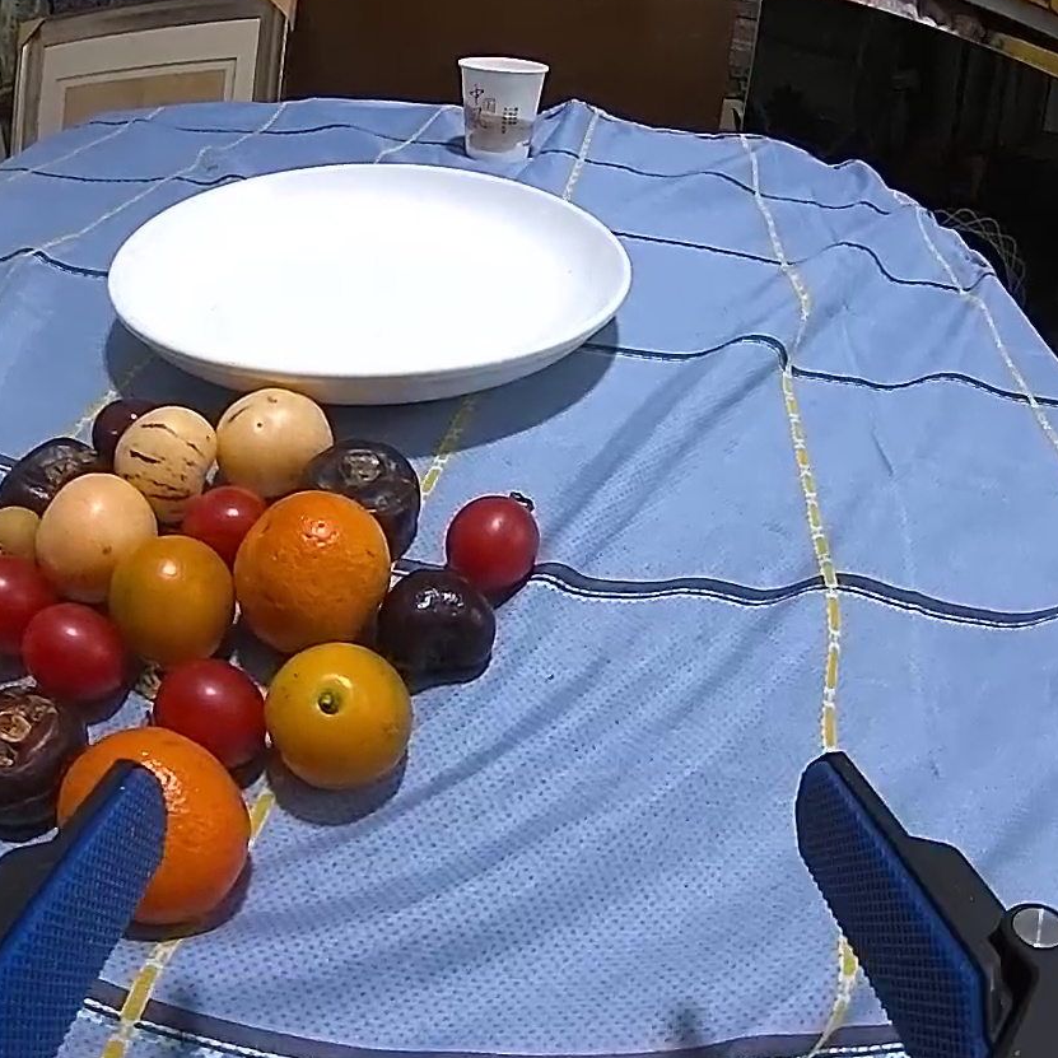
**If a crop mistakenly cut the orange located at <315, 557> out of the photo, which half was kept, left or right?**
right

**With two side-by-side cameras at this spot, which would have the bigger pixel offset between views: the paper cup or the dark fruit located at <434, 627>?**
the dark fruit

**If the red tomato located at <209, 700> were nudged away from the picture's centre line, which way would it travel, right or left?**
left

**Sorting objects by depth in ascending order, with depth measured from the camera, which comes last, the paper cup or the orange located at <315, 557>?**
the paper cup

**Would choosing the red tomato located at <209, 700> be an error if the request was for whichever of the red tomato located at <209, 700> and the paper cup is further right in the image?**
yes

